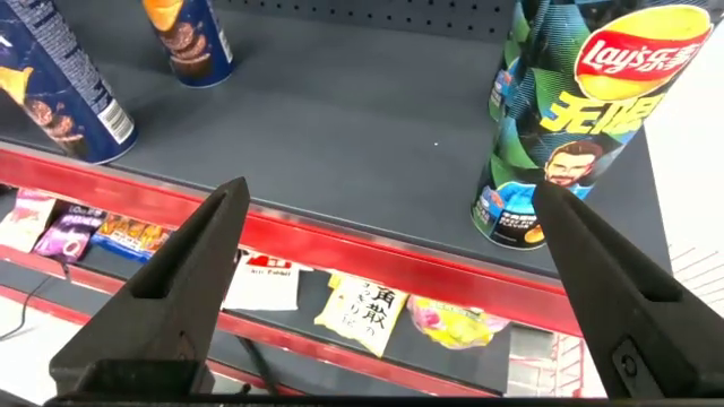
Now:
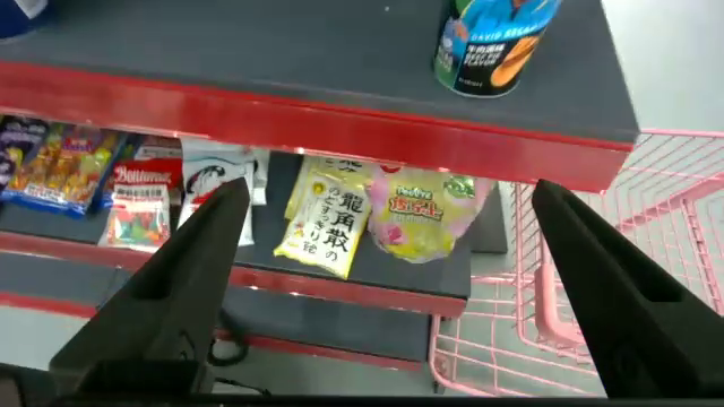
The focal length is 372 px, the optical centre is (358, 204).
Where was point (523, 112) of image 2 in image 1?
[555, 269]
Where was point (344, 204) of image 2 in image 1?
hidden
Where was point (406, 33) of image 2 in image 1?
[451, 172]
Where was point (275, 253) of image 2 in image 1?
[315, 322]
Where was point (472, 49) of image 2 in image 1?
[506, 215]
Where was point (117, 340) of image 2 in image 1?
on the gripper
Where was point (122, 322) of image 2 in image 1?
on the gripper
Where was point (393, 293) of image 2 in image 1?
[426, 378]
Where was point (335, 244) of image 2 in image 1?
[373, 320]
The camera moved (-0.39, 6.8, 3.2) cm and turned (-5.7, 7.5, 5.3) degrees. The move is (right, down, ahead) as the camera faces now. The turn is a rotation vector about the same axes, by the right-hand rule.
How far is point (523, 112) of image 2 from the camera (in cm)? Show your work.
Match in image 1: (555, 269)
Lens distortion: small
Without the rotation = (555, 269) rotated by (5.7, -7.5, -5.3) degrees = (498, 214)
Shift in y = 214 - 112 = 102 px
Pixels from centre = 214 - 204 = 10 px
Depth = (focal length × move down - pixels from centre × move ahead) / shift = (372 × 6.8 - 10 × 3.2) / 102 = (2529.6 - 32) / 102 = 2497.6 / 102 = 24.5 cm
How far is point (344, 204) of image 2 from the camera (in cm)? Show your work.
Match in image 1: hidden, so can't triangulate
Estimated depth ≈ 64.8 cm
